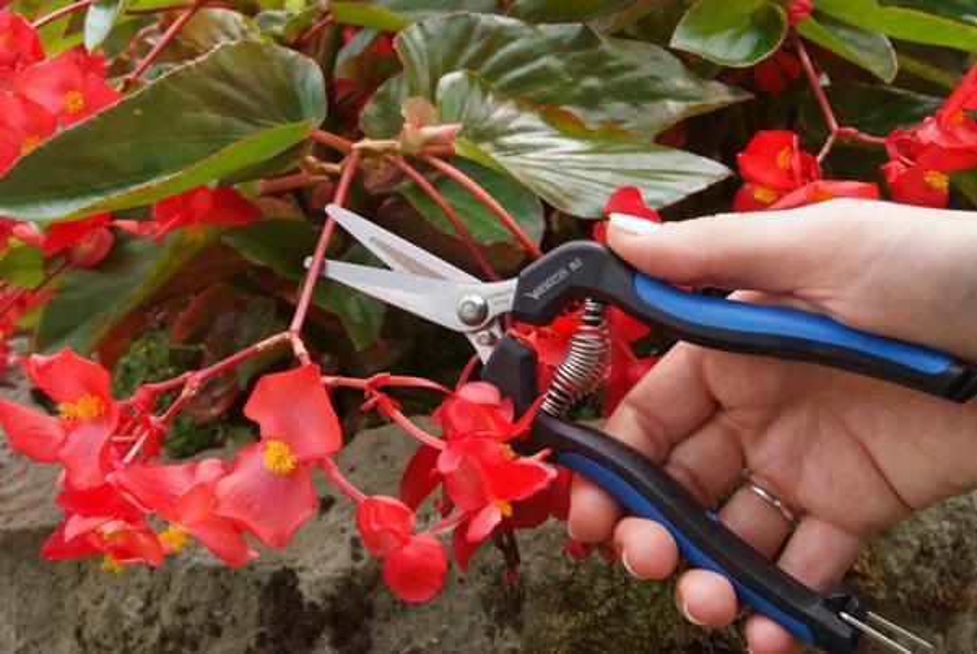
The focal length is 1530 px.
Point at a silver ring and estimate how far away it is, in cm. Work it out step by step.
Position in the image: (774, 501)
Edges: (745, 479), (797, 523)
Apparent size = sqrt((797 - 745)**2 + (523 - 479)**2) = 68 px
Actual size ~ 1.9 cm
Depth = focal length * actual size / apparent size = 1530 * 1.9 / 68 = 42.8 cm
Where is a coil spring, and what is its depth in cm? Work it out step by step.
Position in the image: (582, 361)
Edges: (558, 415), (605, 305)
Apparent size = sqrt((605 - 558)**2 + (415 - 305)**2) = 120 px
Actual size ~ 3.1 cm
Depth = focal length * actual size / apparent size = 1530 * 3.1 / 120 = 39.5 cm
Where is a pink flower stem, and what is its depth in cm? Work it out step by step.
Position in the image: (322, 248)
Edges: (299, 358), (355, 150)
Apparent size = sqrt((355 - 299)**2 + (358 - 150)**2) = 215 px
Actual size ~ 5.4 cm
Depth = focal length * actual size / apparent size = 1530 * 5.4 / 215 = 38.4 cm
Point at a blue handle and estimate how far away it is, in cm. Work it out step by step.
Position in the image: (784, 326)
Edges: (634, 287), (950, 365)
Apparent size = sqrt((950 - 634)**2 + (365 - 287)**2) = 325 px
Actual size ~ 7.8 cm
Depth = focal length * actual size / apparent size = 1530 * 7.8 / 325 = 36.7 cm
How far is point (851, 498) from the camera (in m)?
0.421
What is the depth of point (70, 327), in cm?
47.4
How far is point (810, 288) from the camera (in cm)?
37.8
